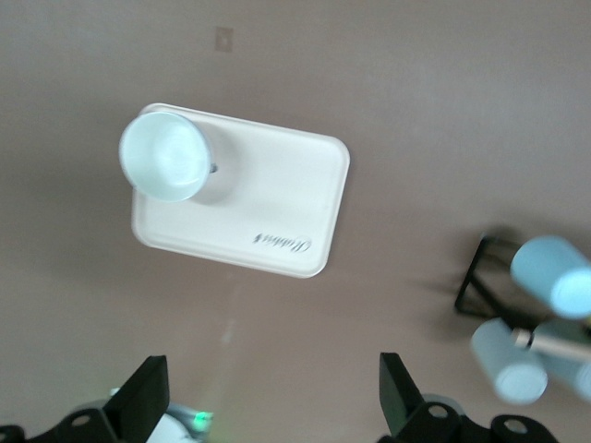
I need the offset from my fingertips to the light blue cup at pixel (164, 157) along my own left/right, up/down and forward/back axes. The arm brings its fingertips to the light blue cup at pixel (164, 157) by translating the gripper 7.2 inches left, 5.1 inches up and 14.2 inches forward.
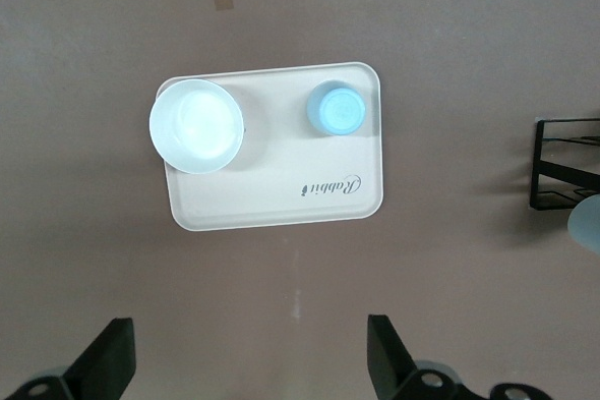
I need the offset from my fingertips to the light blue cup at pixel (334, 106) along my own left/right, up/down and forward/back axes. The arm brings its fingertips to the light blue cup at pixel (334, 106) by translating the gripper 2.9 inches right, 4.5 inches up and 11.7 inches forward.
